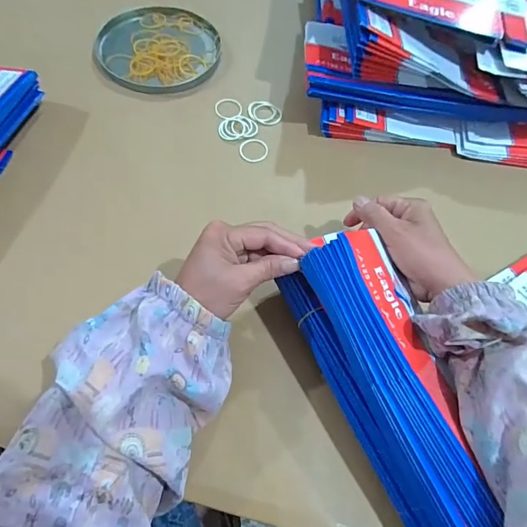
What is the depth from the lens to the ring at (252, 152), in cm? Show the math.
Opposite edges: (238, 151), (268, 151)
Actual span across the view ≈ 3.8 cm
Span in pixels = 268 - 238 = 30 px
Focal length ≈ 400 px
Depth = focal length · actual span / span in pixels = 400 · 3.8 / 30 = 50.7 cm
